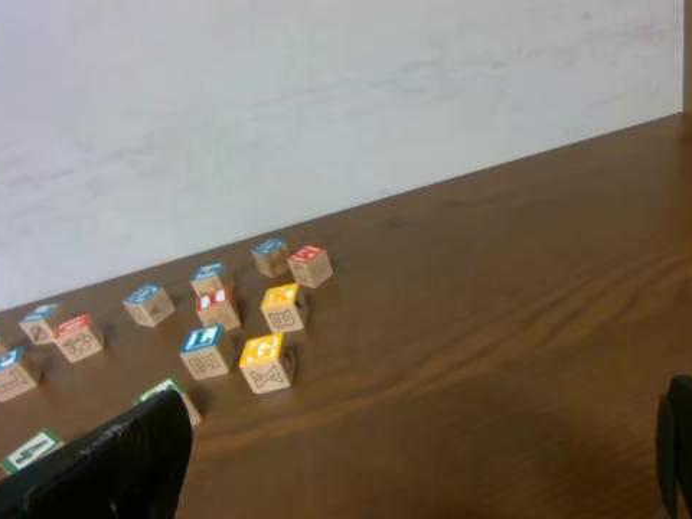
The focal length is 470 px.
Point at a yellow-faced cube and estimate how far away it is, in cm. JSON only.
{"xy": [267, 361], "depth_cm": 34.7}
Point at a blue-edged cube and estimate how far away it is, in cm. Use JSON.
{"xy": [206, 352], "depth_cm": 37.7}
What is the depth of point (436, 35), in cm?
56.2
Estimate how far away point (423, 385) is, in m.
0.33
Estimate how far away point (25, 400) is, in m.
0.41
